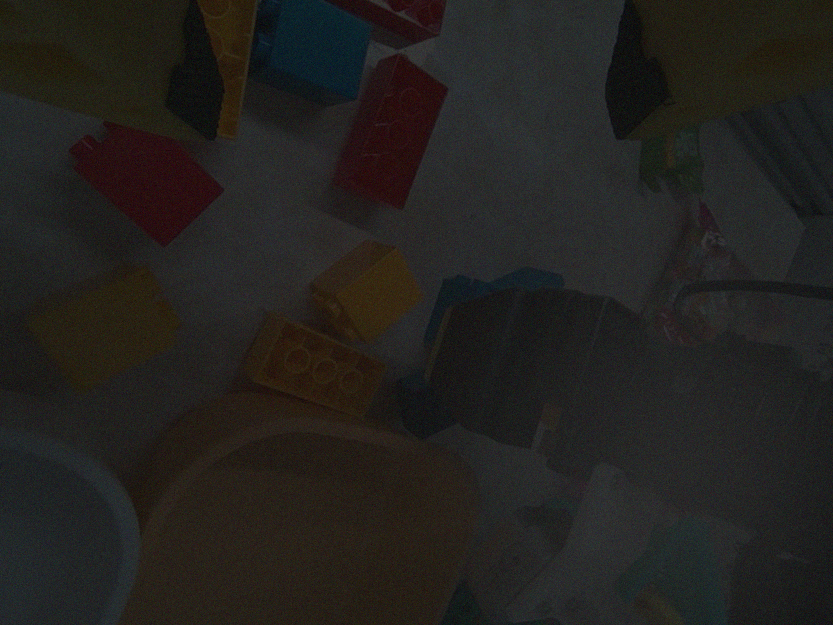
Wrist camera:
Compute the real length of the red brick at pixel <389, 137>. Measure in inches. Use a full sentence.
The overall length of the red brick at pixel <389, 137> works out to 2.6 in.
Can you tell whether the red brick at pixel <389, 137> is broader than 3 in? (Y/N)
N.
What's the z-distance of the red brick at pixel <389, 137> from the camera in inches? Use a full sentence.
The distance from the camera to the red brick at pixel <389, 137> is 9.4 in.
